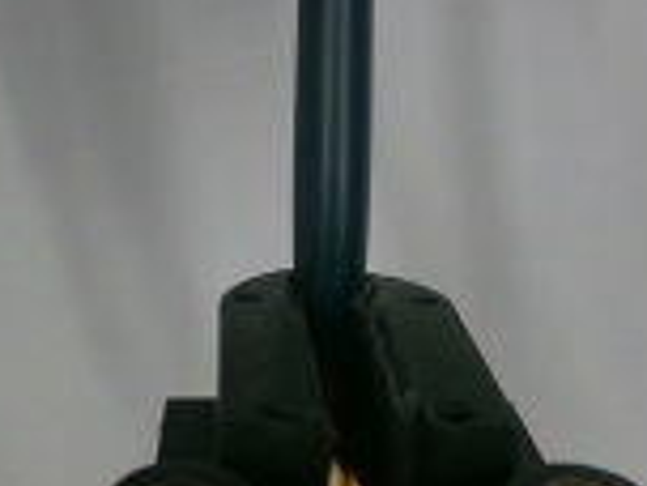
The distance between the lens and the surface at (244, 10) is 16.3 cm.
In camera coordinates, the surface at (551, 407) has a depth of 18.6 cm.
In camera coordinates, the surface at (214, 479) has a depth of 7.1 cm.
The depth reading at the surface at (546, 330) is 18.2 cm.
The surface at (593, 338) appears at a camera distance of 18.2 cm.
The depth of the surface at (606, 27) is 16.6 cm.
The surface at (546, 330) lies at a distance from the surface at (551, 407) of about 1.6 cm.
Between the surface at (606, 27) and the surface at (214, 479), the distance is 12.4 cm.
